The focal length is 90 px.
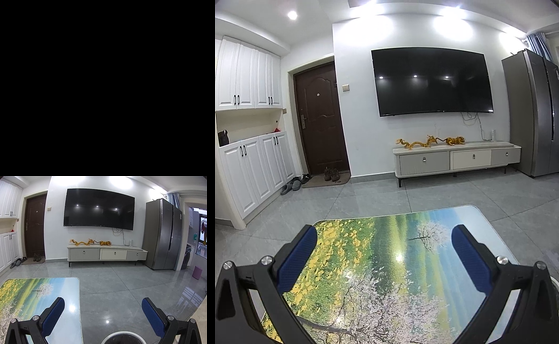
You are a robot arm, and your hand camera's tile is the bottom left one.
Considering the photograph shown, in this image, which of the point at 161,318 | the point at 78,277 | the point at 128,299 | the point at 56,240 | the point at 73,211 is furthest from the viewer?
the point at 56,240

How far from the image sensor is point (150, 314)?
0.079 metres

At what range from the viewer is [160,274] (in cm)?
179.7

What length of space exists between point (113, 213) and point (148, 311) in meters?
2.127

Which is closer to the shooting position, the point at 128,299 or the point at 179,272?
the point at 128,299

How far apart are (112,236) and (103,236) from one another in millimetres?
227

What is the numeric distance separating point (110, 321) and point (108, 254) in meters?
1.411

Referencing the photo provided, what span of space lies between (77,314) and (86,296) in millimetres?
793

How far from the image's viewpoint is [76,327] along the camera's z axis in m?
0.223

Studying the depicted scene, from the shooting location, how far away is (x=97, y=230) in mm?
1997

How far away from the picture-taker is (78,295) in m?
0.381

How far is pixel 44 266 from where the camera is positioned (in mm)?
1756

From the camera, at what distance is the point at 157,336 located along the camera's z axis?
506mm

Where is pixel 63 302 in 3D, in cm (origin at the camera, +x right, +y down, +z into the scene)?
(-5.2, 5.3, 10.0)

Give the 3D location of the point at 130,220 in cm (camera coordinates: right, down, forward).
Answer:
(62.6, -96.8, 201.9)

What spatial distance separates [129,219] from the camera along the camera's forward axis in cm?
201.0

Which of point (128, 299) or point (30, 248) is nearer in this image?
point (128, 299)

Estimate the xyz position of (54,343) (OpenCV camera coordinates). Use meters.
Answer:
(-0.142, 0.230, 0.152)

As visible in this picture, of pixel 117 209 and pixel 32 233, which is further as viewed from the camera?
pixel 32 233

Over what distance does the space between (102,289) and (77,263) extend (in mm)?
1079

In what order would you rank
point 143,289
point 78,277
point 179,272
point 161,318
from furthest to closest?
point 179,272 → point 78,277 → point 143,289 → point 161,318

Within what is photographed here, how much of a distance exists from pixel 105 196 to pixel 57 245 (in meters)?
1.506

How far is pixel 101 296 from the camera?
106.6 cm
